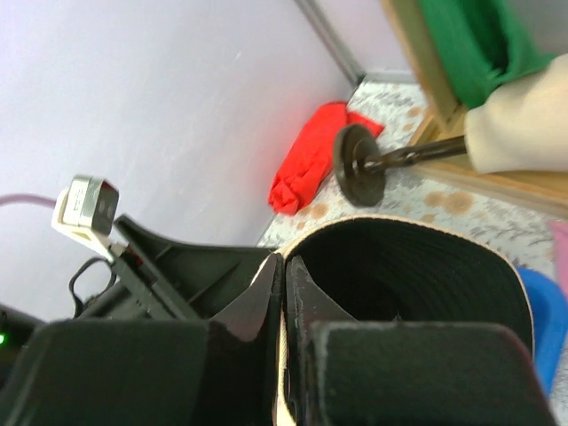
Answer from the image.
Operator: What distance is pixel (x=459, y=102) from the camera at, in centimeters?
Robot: Estimated at 61.4 centimeters.
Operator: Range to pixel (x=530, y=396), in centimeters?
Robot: Maybe 3.0 centimeters.
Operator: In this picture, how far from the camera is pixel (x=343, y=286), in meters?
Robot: Estimated at 0.219 meters.
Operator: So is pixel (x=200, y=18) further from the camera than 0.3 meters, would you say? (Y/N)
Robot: Y.
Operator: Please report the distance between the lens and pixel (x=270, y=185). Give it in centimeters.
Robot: 86.6 centimeters from the camera.
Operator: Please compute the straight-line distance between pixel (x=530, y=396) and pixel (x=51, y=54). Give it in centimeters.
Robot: About 68.2 centimeters.
